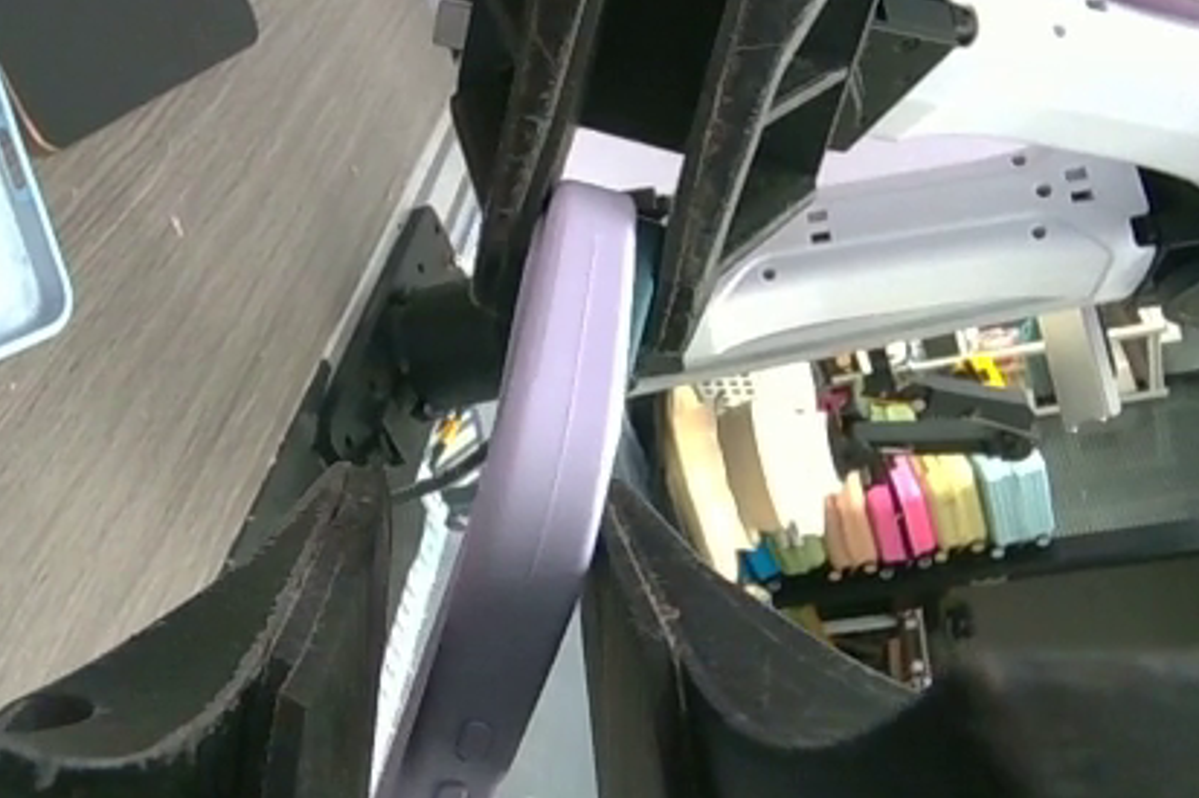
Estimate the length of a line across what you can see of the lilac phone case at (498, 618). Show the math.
True size ≈ 1.2 cm
Endpoints: (445, 603), (562, 636)
Size in the image = √((562 - 445)² + (636 - 603)²) = 122 px
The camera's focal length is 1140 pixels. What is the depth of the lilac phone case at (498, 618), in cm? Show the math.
Distance from the camera = focal length · true size / size in the image = 1140 · 1.2 / 122 = 11.2 cm
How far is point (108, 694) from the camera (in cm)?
7.3
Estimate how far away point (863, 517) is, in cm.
425.1
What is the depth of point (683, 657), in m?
0.082
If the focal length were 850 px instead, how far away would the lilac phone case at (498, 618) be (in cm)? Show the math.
Distance from the camera = focal length · true size / size in the image = 850 · 1.2 / 122 = 8.4 cm
